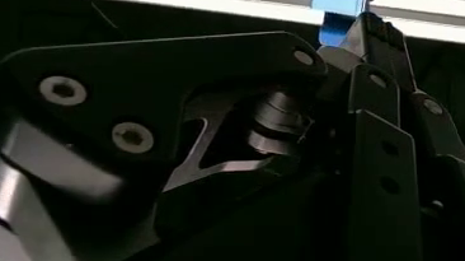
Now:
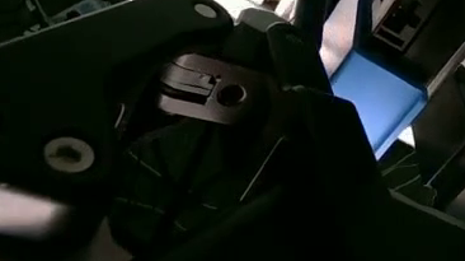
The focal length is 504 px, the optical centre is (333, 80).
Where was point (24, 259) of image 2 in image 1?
on the gripper
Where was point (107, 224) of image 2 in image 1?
on the gripper
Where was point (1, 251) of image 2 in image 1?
on the gripper
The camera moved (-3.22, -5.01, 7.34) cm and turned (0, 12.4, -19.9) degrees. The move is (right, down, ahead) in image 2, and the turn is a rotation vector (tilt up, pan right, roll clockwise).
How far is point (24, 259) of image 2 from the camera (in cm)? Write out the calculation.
Match in image 1: it moves with the camera, so can't triangulate
Depth ≈ 6.2 cm
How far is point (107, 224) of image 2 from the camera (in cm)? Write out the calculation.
Match in image 1: it moves with the camera, so can't triangulate
Depth ≈ 7.0 cm
